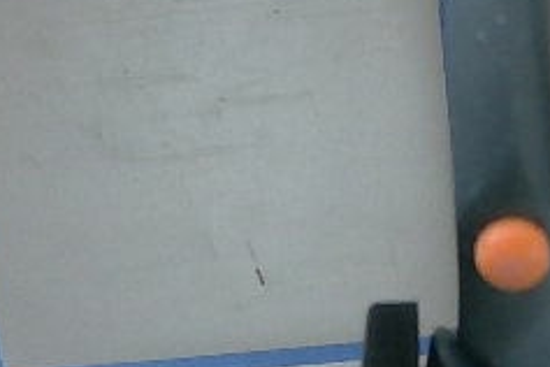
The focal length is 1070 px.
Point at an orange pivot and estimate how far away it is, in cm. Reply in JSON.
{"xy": [514, 249], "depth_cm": 14.2}
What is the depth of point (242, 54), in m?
0.494
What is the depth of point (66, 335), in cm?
52.7
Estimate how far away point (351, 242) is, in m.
0.516
